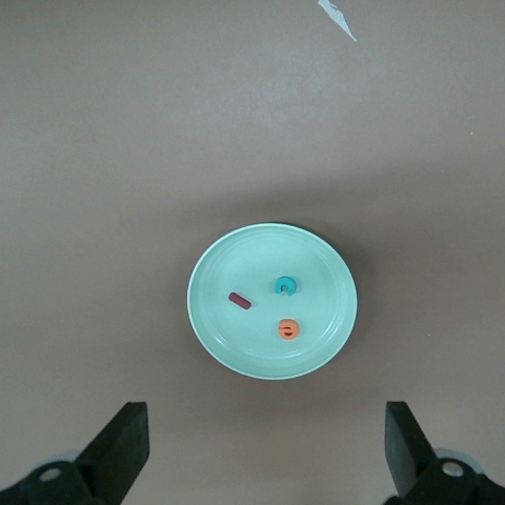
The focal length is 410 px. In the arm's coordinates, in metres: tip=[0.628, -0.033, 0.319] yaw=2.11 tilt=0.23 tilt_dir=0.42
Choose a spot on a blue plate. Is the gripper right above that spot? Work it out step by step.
Blue plate: pixel (244, 263)
Spot straight below the gripper: (290, 227)
Error right in the image ≈ -0.056 m
Error up in the image ≈ -0.046 m
Image right, in the arm's axes = (cos(yaw), sin(yaw)) = (cos(2.11), sin(2.11)) = (-0.513, 0.858)
Image up, in the arm's axes = (-sin(yaw), cos(yaw)) = (-0.858, -0.513)
Move = error right × image right + error up × image up = -0.056 × (-0.513, 0.858) + (-0.046) × (-0.858, -0.513) = (0.068, -0.024) m
New position = tip + move = (0.628, -0.033) + (0.068, -0.024) = (0.696, -0.057) m
Distance to move = √(0.068² + (-0.024)²) = 0.072 m
Lined up (within 0.02 m)? 0.072 ≥ 0.02, so no
